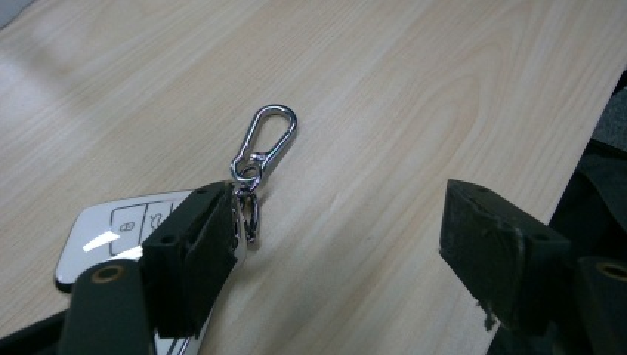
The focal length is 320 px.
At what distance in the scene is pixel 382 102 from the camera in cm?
16.4

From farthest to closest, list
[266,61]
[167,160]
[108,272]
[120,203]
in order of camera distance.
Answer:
[266,61] → [167,160] → [120,203] → [108,272]

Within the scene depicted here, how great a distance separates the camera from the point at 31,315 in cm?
12.3

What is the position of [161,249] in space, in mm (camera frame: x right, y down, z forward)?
(-30, 14, 64)

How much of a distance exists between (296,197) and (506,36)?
15.4cm

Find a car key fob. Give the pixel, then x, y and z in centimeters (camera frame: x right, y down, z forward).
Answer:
(111,228), at (-7.5, 1.9, 11.8)

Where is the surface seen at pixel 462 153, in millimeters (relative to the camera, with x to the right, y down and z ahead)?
(70, -12, 152)

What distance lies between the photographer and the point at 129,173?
0.485ft

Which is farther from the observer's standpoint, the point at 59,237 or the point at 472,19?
the point at 472,19

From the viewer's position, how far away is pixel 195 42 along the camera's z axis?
18.2 cm

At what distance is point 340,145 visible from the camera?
15.3 centimetres

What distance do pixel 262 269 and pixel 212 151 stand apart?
61 mm

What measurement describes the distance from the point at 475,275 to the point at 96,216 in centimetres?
13.1

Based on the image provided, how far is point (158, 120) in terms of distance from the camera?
16.0 cm

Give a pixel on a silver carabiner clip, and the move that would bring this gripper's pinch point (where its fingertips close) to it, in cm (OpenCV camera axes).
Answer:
[268, 139], offset (-3.1, -2.6, 4.1)

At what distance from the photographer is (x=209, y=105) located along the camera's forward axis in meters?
0.164

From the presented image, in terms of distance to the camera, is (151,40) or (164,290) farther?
(151,40)

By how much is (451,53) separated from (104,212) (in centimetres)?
18.6

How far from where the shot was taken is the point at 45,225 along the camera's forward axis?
0.452 ft
